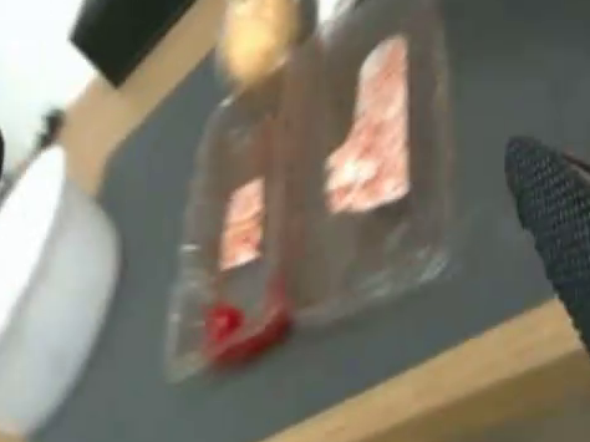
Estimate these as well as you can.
[INFO] more distant of the surface at (137, 79) / the box seen at (305, 174): the surface at (137, 79)
[INFO] est. distance the surface at (137, 79) to the box seen at (305, 174): 506 mm
[INFO] camera-to-surface at (176, 209) distance: 580 mm
[INFO] the surface at (86, 294) depth: 549 mm
[INFO] the surface at (489, 70) distance from viewpoint: 371 mm
[INFO] the surface at (334, 137)-to-surface at (131, 108) depth gap: 379 mm
[INFO] the surface at (294, 304) / the surface at (86, 294) distance: 245 mm
[INFO] the surface at (294, 304) depth: 398 mm
